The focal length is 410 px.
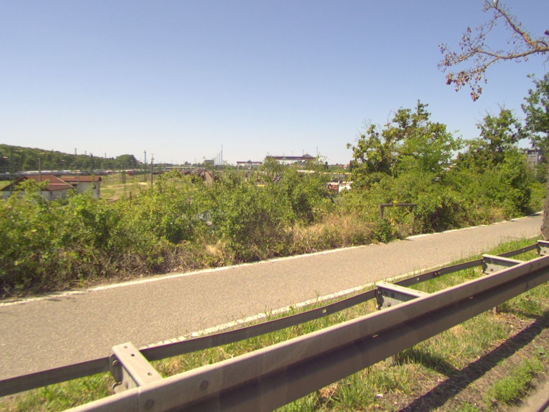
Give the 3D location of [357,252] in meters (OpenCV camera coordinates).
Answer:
(1.56, 0.83, 7.86)

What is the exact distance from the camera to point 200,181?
23.3 ft

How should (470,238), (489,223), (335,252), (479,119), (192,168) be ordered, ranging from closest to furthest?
(192,168)
(335,252)
(470,238)
(489,223)
(479,119)

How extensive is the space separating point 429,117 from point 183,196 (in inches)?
935

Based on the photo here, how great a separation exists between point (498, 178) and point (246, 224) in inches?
626

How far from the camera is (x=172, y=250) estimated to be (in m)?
6.07

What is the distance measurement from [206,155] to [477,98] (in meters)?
6.07

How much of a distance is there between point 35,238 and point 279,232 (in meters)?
4.21

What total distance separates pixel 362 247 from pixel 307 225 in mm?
1305

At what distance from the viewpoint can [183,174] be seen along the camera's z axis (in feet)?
23.9

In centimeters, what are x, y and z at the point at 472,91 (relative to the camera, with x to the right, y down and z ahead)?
(474, -265, 997)

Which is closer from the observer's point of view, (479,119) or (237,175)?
(237,175)

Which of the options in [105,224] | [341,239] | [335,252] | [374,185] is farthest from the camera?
[374,185]

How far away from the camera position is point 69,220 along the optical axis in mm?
5246

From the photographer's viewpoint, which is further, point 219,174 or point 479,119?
point 479,119

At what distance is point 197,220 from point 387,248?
385cm

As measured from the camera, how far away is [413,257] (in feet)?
25.2

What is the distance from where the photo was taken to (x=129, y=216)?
593 cm

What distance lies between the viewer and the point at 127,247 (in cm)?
589

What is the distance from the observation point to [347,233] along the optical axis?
28.3ft

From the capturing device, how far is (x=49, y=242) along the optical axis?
5632mm

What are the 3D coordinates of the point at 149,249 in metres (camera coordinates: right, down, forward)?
(-1.77, 0.59, 5.77)

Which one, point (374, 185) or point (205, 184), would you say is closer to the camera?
point (205, 184)
